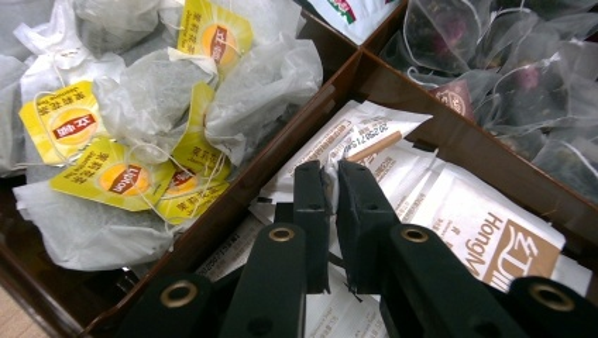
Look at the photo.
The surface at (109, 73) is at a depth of 13cm.
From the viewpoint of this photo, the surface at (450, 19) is 13cm away.
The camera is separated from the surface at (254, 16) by 12cm.
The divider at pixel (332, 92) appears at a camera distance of 12cm.
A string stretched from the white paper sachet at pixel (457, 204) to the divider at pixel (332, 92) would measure 7cm.
